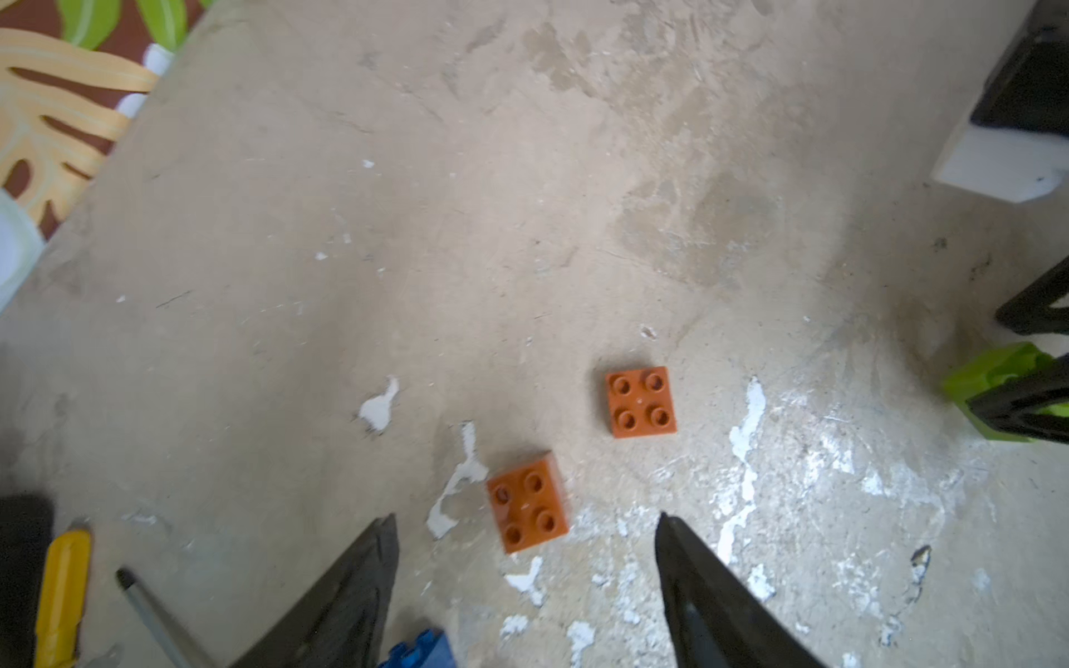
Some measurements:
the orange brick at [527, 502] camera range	17.2 cm
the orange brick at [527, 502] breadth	3.3 cm
